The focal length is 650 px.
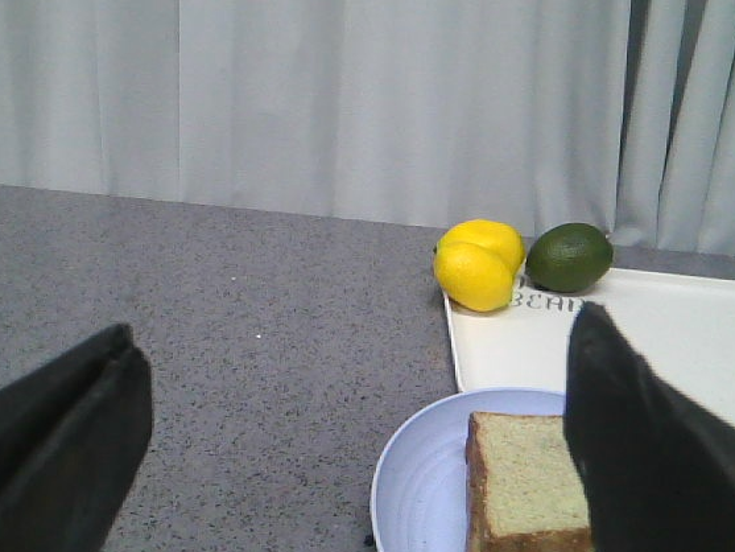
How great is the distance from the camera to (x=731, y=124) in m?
0.717

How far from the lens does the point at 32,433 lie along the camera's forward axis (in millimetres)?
74

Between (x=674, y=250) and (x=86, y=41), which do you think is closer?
(x=86, y=41)

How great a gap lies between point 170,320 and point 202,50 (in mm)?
316

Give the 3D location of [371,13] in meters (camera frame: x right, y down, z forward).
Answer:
(0.004, -0.281, 0.681)

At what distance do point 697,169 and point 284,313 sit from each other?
50.5 centimetres

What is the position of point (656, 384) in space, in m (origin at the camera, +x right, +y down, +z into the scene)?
(0.037, 0.014, 0.084)

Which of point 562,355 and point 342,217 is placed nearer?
point 562,355

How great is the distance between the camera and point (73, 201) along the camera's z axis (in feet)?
2.483

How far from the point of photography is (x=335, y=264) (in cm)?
67.1

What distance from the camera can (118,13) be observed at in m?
0.679

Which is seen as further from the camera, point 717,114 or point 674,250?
point 674,250

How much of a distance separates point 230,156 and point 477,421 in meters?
0.476

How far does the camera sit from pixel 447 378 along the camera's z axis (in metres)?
0.512

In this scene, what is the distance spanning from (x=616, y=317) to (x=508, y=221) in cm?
20.0

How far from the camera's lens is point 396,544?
1.147 feet

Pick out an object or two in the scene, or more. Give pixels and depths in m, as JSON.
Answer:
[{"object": "bread", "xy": [525, 489], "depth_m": 0.355}, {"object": "plate", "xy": [420, 503], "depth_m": 0.387}]

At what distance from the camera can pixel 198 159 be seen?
29.64 inches
